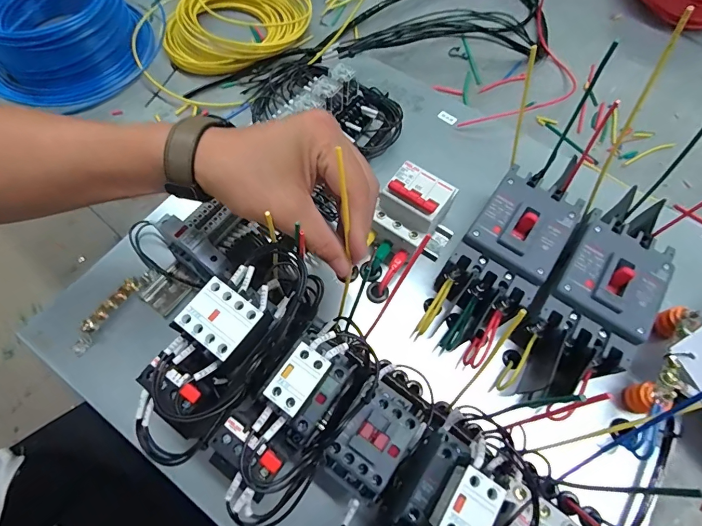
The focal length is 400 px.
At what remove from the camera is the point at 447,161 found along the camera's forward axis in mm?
478

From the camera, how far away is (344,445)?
262 millimetres

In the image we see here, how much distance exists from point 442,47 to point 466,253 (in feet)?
1.17

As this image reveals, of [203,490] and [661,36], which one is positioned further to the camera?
[661,36]

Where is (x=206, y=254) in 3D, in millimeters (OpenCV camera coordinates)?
(-127, -7, 343)

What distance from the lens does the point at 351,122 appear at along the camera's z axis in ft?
1.46

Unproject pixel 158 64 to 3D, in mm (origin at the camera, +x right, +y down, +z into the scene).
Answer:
(-253, -260, 507)

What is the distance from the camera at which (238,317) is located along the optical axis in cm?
25.6

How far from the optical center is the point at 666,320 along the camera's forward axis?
37.4 centimetres

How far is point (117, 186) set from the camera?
27.6 cm

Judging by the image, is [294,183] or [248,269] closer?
[294,183]

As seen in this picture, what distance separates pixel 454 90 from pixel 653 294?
336 millimetres

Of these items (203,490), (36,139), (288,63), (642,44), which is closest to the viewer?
(36,139)

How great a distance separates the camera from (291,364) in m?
0.25

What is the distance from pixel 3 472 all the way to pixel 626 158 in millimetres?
731

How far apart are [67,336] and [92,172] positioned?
7.07 inches

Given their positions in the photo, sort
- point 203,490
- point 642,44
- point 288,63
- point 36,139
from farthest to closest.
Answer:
point 642,44
point 288,63
point 203,490
point 36,139

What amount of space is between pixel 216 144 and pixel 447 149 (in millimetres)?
307

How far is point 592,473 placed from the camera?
0.36 m

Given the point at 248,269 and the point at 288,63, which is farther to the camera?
the point at 288,63

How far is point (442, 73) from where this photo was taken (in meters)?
0.54

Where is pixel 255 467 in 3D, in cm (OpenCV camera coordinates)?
(-5.8, 12.4, 23.8)

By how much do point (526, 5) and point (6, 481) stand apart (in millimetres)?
851
